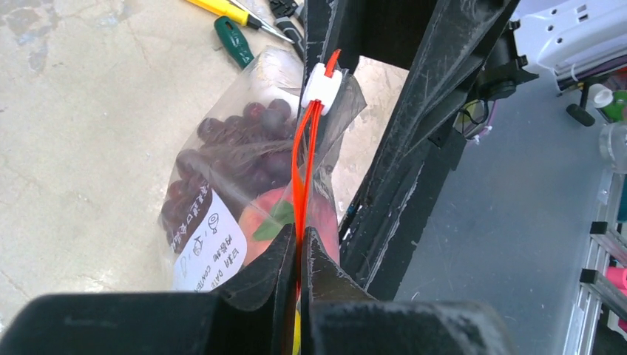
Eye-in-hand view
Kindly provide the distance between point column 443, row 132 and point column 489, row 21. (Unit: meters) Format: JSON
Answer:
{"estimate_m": 0.45}
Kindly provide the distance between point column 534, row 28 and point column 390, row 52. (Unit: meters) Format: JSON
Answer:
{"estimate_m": 0.33}
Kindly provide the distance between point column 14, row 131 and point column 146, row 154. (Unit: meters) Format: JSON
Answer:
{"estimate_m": 0.11}
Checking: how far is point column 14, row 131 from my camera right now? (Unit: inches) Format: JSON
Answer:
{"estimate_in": 12}
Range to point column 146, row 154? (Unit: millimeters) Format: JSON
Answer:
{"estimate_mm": 342}
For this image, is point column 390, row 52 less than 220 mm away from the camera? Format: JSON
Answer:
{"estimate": true}
